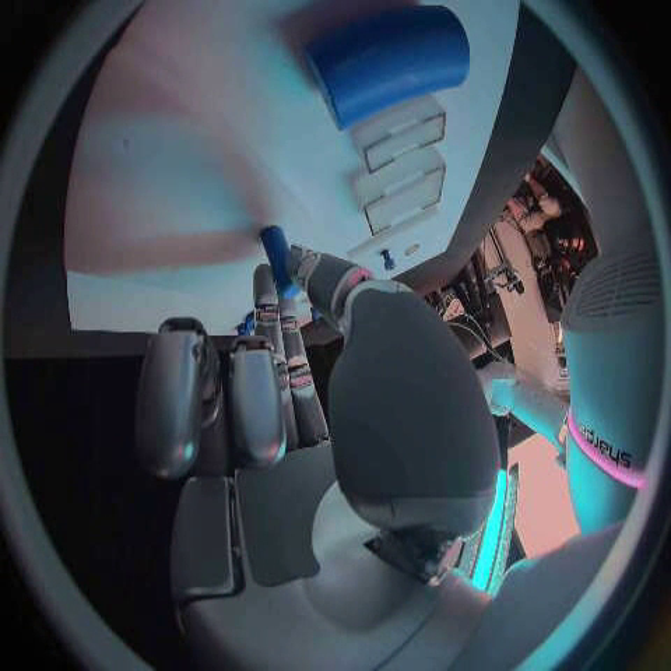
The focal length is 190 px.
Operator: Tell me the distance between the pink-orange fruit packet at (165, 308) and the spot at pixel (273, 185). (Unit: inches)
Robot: I can't see the pink-orange fruit packet here.
